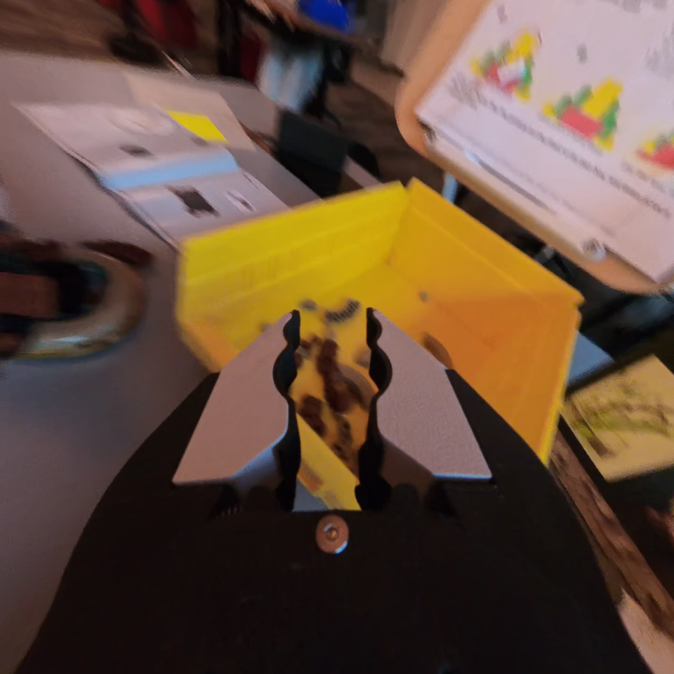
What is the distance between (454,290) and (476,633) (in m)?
0.35

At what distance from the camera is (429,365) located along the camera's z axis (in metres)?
0.10

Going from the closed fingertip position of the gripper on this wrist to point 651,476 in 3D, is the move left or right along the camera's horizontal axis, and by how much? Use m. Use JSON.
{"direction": "right", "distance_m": 0.235}

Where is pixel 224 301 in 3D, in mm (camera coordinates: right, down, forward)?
(-82, -26, 206)

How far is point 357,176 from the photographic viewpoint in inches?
21.26

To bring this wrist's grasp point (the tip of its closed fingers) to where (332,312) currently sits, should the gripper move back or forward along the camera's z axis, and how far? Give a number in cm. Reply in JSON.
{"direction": "forward", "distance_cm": 13.7}

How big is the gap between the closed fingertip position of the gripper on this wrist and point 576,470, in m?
0.27

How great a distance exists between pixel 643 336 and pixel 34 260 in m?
2.10

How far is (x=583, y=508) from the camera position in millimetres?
244

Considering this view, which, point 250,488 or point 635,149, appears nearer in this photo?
point 250,488

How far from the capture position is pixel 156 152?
1.213ft

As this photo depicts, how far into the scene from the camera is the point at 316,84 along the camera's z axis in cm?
211.7

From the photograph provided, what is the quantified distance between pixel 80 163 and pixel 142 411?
320 mm

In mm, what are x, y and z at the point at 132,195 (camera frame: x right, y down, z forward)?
(-224, -155, 309)

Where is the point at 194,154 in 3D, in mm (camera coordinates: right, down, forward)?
(-191, -244, 378)

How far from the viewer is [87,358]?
202mm

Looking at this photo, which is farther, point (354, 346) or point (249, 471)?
point (354, 346)

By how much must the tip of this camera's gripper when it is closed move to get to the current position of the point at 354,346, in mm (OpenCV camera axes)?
(19, 23, 129)

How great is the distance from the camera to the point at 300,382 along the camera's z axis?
24.0 cm

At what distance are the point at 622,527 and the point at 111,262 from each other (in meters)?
0.46

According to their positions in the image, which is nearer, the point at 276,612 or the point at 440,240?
the point at 276,612

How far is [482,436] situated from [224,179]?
0.44 m

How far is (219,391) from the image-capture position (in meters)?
0.09

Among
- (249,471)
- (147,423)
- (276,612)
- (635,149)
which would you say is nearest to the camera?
(276,612)

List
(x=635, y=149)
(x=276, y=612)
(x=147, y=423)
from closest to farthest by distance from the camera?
(x=276, y=612) < (x=147, y=423) < (x=635, y=149)

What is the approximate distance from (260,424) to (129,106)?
23.25 inches

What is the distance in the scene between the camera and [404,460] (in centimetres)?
6.7
